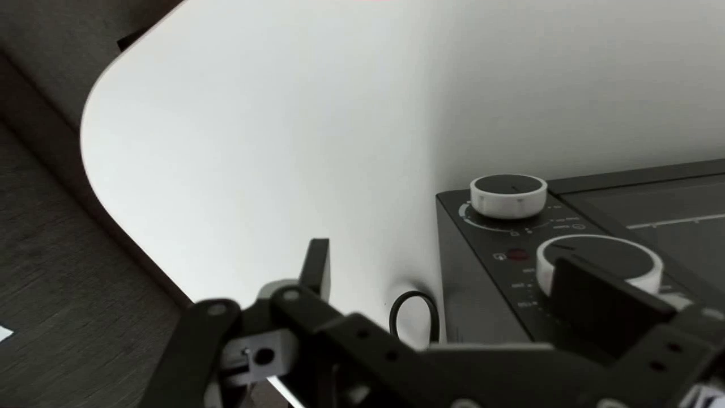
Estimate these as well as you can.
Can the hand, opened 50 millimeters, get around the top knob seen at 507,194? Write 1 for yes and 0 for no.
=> 1
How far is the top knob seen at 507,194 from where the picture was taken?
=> approx. 226 millimeters
